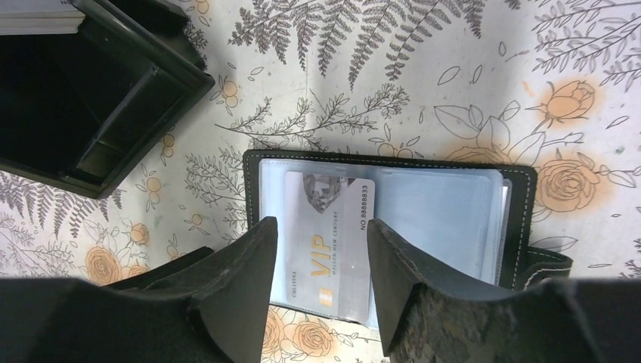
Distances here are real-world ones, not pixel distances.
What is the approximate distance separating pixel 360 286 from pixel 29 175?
0.20 meters

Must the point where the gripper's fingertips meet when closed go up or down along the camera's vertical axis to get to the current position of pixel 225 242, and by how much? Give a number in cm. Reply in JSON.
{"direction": "down", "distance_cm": 2.1}

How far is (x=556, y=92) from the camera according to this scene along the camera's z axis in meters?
0.15

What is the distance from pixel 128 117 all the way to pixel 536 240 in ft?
0.74

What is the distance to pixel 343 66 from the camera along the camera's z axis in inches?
7.11

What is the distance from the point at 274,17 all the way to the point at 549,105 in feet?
0.50

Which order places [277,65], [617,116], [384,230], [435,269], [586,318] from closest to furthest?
[586,318] → [435,269] → [384,230] → [617,116] → [277,65]

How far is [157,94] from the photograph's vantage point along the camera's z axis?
0.563ft

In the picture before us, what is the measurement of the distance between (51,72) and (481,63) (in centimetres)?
28.5

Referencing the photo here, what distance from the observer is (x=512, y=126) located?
160 mm

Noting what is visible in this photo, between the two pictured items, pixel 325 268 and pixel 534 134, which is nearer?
pixel 534 134

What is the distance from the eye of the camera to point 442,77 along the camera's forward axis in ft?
0.55

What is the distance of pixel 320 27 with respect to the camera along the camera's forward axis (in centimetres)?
18.1

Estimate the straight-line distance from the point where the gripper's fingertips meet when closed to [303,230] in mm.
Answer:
54

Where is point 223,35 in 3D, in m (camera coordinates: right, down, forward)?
(-0.062, -0.092, 0.200)

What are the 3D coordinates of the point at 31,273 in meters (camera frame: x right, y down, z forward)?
(-0.274, 0.083, 0.303)

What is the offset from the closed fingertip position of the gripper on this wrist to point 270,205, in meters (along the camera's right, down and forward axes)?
(-0.033, -0.006, 0.059)

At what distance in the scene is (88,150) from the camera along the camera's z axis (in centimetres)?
19.2

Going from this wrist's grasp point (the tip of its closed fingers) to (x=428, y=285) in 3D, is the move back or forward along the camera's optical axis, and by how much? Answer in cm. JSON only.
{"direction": "back", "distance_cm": 7.8}

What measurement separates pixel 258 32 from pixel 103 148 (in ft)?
0.38

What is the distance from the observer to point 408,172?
0.569 ft

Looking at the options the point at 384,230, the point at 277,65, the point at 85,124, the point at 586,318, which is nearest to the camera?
the point at 586,318

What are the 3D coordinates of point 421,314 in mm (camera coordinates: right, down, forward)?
(21, 27, 69)

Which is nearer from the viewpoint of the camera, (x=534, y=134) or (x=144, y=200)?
(x=534, y=134)

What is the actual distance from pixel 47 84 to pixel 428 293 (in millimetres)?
282

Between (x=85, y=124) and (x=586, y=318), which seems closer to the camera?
(x=586, y=318)

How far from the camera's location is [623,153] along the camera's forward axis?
0.15 metres
